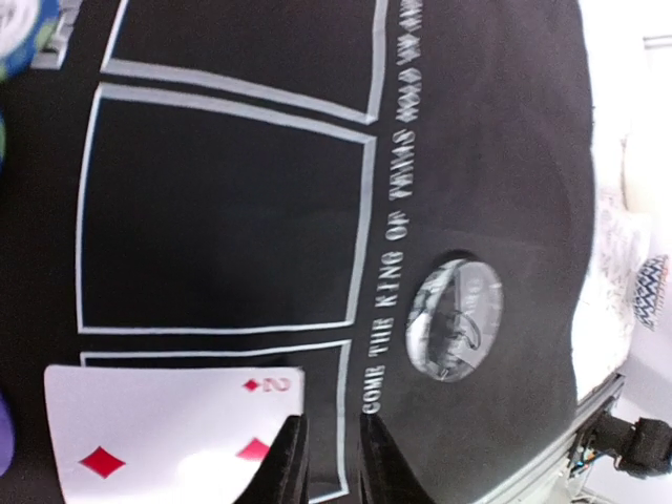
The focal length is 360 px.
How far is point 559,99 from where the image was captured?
8.43 inches

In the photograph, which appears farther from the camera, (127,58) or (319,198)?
(319,198)

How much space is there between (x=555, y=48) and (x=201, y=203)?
0.28 m

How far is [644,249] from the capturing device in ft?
1.51

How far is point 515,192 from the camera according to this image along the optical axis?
18.5cm

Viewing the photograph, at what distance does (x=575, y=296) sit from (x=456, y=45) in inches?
9.18

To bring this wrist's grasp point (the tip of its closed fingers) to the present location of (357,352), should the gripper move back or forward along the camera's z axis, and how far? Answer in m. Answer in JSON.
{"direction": "forward", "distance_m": 0.044}

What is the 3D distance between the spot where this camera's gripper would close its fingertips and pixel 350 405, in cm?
4.8

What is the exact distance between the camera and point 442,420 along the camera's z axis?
0.17 meters

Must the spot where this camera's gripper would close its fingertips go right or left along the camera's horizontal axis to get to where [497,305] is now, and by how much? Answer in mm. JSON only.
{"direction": "right", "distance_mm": 86}

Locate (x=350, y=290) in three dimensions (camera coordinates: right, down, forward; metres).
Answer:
(0.006, 0.016, 0.132)

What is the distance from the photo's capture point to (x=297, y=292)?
12.1 cm

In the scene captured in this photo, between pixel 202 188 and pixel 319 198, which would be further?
pixel 319 198

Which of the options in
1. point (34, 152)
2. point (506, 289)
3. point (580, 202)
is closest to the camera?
point (34, 152)

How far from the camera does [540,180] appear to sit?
0.20 m

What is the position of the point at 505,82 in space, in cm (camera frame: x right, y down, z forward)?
(9.9, -9.4, 17.4)

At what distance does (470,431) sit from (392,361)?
8.7 centimetres

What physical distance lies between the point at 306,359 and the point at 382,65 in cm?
11.7

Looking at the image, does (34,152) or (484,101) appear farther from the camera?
(484,101)

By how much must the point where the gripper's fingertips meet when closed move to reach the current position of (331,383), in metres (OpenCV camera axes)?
(-0.001, 0.001, 0.039)

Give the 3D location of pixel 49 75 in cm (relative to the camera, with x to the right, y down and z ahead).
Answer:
(-8.0, -4.9, 7.1)

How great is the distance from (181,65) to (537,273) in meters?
0.23

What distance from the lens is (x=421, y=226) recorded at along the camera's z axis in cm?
14.8

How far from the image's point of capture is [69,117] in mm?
77

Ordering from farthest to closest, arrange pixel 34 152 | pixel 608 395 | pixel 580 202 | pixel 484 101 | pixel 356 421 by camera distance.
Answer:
pixel 608 395 > pixel 580 202 > pixel 484 101 > pixel 356 421 > pixel 34 152

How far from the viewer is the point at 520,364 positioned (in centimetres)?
21.3

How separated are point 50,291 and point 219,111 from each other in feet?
0.24
